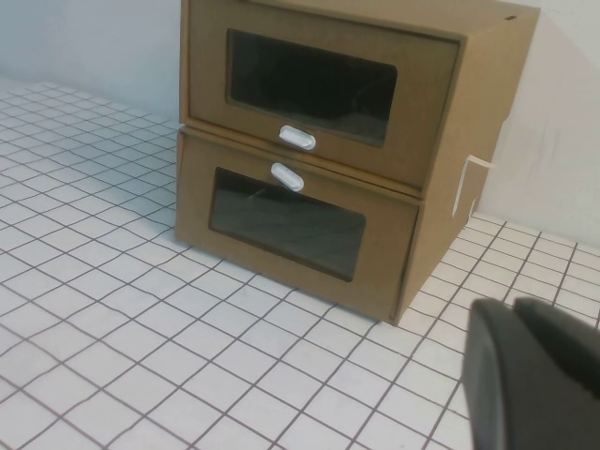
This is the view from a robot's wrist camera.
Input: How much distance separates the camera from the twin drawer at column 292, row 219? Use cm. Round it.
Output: 57 cm
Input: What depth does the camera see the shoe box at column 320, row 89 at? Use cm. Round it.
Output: 51 cm
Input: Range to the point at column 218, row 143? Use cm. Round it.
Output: 57 cm
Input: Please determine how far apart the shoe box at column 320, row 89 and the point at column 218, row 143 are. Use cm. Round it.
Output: 13 cm
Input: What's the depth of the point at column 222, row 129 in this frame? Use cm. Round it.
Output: 57 cm
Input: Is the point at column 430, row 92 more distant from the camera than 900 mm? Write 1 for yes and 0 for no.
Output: 0
